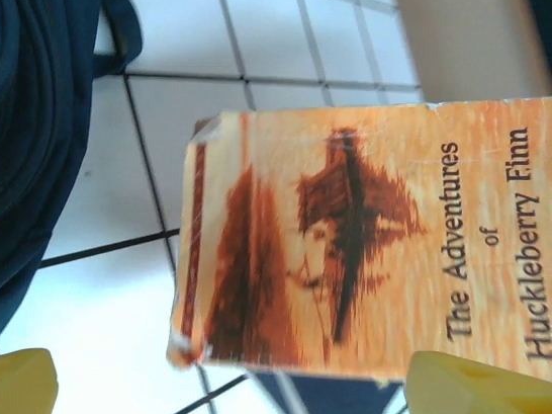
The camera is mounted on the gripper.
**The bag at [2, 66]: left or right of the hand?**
left

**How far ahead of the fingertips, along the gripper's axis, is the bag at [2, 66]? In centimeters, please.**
roughly 7.4cm

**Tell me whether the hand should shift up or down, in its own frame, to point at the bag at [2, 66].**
up

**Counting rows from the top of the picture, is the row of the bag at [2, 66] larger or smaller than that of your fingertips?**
smaller

